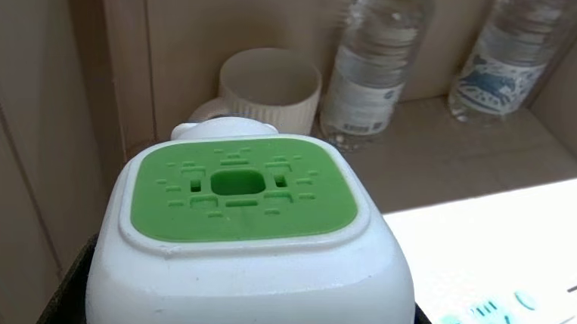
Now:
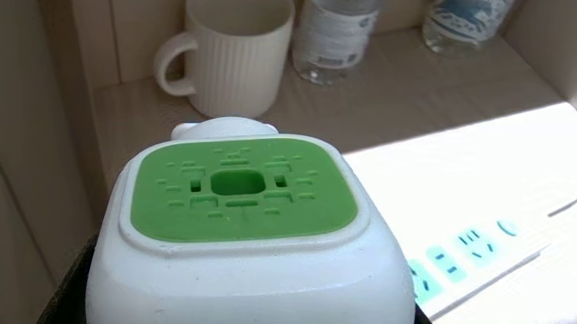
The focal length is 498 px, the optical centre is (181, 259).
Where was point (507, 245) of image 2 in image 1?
[525, 318]
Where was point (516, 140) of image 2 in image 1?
[539, 212]
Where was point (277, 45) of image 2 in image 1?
[304, 110]
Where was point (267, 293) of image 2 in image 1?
moved
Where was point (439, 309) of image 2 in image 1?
out of view
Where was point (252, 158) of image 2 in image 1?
on the gripper
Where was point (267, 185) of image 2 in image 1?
on the gripper
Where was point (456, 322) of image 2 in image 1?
out of view
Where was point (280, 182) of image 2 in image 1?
on the gripper
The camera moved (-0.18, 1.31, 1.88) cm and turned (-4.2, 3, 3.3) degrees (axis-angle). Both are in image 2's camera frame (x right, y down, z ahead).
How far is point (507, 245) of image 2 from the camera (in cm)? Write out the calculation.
Same point in image 1: (525, 318)
Lens distortion: small
With the camera's turn undone = (525, 318) rotated by (4.2, -3, -3.3) degrees = (488, 262)
Shift in x = 488 - 507 = -19 px
Pixels from centre = 488 - 181 = 307 px
Depth = (focal length · move right - pixels from centre · move ahead) / shift = (498 · (-0.18) - 307 · 1.88) / (-19) = (-89.64 - 577.16) / (-19) = -666.8 / (-19) = 35.1 cm
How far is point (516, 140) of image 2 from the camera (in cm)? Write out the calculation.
Same point in image 1: (539, 212)
Lens distortion: too large to triangulate
Depth by eye ≈ 45.7 cm
